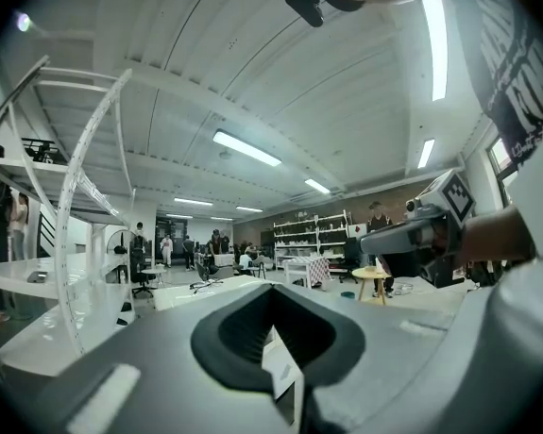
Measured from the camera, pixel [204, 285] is 0.48 m away.
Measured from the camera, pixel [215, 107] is 1.35 m away.
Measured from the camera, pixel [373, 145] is 2.31 m away.
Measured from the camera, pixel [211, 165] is 2.96 m away.
